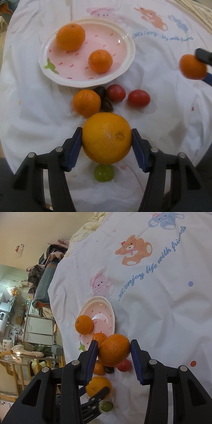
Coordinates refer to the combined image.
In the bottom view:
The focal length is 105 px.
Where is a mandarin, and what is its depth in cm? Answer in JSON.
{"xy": [114, 350], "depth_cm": 11.0}
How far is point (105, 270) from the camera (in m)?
0.34
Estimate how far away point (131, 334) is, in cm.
22.4
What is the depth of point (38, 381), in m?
0.05
